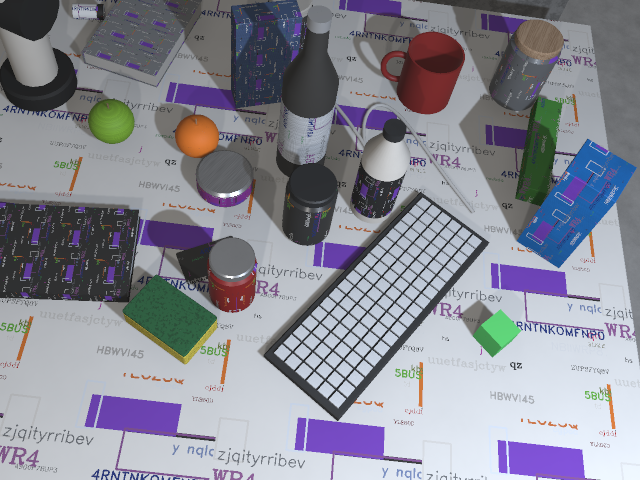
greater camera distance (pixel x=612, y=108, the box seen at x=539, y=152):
pixel x=612, y=108
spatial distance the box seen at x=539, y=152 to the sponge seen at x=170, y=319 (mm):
629
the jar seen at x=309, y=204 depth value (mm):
957
